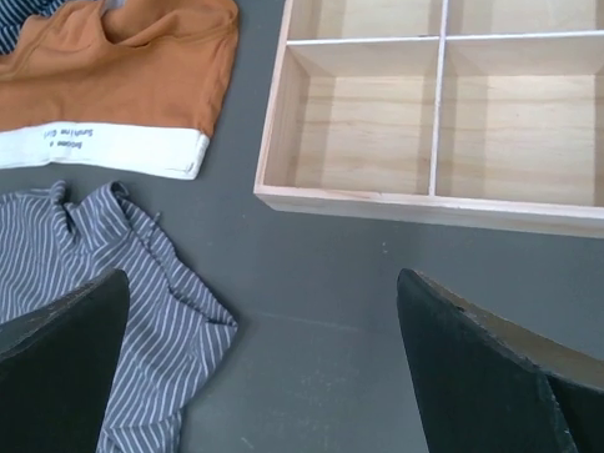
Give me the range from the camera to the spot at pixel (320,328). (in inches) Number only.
13.7

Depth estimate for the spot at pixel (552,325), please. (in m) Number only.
0.313

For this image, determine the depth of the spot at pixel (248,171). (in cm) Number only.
38.8

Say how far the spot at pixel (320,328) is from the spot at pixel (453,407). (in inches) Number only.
9.6

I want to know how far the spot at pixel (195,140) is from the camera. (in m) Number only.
0.393

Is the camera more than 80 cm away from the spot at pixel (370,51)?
no

